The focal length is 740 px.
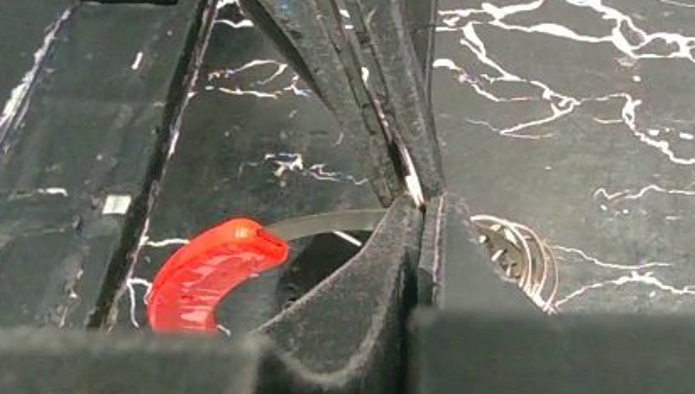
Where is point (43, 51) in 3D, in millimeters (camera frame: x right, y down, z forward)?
(-141, -69, 365)

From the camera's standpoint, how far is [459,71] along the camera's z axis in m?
0.341

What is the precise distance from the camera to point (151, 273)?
0.986 ft

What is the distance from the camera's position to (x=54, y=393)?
35 millimetres

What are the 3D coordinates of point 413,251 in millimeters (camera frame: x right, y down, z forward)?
(10, 8, 110)

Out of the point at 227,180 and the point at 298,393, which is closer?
the point at 298,393

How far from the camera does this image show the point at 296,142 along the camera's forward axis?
328 mm

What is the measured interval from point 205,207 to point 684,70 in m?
0.229

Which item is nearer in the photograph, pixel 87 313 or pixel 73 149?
pixel 87 313

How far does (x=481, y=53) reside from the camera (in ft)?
1.135

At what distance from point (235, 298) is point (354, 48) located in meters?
0.168

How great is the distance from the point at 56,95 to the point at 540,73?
222mm

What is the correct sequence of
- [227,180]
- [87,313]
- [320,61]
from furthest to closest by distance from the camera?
[227,180], [87,313], [320,61]

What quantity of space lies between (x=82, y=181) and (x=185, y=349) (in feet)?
1.015

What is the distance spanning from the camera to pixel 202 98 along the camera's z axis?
0.345 metres

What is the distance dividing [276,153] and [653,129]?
16.9cm

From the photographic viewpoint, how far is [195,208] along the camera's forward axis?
1.032 ft

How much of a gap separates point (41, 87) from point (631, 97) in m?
0.272

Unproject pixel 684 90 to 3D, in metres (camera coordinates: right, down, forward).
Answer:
(0.159, -0.050, 0.325)

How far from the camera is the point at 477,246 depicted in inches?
4.32

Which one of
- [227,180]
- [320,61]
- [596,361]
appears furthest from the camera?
[227,180]

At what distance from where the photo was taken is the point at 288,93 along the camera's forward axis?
34.2cm
